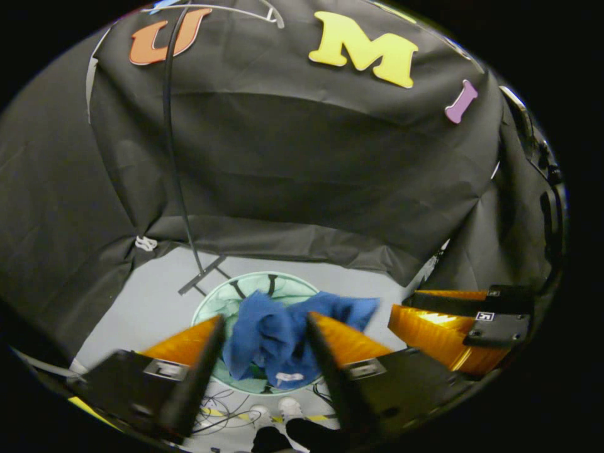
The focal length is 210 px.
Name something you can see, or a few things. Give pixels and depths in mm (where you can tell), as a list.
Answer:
- pale green laundry hamper (219,299)
- blue garment (270,336)
- grey floor (150,308): 584 mm

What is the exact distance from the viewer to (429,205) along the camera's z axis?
74.2cm

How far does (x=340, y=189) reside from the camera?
2.221 ft

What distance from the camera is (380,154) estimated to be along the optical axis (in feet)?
1.89

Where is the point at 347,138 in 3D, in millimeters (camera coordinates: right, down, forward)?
(144, -293, 534)

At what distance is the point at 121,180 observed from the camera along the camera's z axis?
51.8 centimetres

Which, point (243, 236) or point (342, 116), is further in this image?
point (243, 236)

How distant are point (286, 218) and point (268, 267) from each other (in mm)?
283

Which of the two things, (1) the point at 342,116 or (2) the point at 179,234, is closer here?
(1) the point at 342,116

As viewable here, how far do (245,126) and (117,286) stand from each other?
91.8cm

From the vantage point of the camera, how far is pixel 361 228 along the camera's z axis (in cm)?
83.0

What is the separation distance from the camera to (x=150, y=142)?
19.34 inches

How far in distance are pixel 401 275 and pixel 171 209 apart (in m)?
1.14

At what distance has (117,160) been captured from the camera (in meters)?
0.47

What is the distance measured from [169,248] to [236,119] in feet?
2.35

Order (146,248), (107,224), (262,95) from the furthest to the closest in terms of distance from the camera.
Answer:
(146,248)
(107,224)
(262,95)

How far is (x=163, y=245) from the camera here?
0.77m

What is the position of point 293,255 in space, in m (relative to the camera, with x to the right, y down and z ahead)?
(-0.036, 0.144, 0.882)
